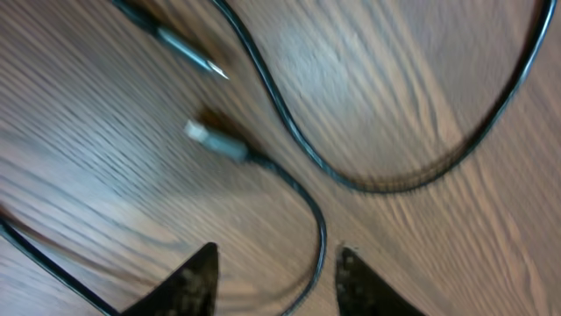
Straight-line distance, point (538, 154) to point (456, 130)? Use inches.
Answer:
My estimate is 2.7 in.
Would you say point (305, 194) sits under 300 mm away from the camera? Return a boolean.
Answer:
true
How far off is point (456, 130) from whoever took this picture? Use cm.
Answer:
Point (456, 130) sits about 16.0 cm away.
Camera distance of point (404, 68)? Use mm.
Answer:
Roughly 139 mm from the viewpoint.
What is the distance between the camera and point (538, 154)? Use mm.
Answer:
It's about 179 mm away.
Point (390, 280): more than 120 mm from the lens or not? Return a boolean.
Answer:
true
